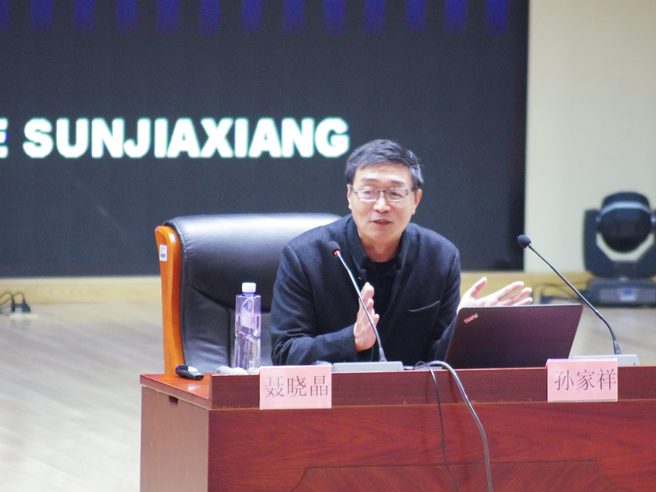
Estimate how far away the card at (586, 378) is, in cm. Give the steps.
Edges: (547, 380), (617, 380)
Actual span ≈ 17.0 cm
Apparent span = 617 - 547 = 70 px
Focal length ≈ 6060 px
Distance from the camera = focal length · actual span / apparent span = 6060 · 17.0 / 70 = 1471.7 cm
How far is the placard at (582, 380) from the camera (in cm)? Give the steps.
Edges: (547, 380), (617, 380)
Actual span ≈ 16.9 cm
Apparent span = 617 - 547 = 70 px
Distance from the camera = focal length · actual span / apparent span = 6060 · 16.9 / 70 = 1463.1 cm
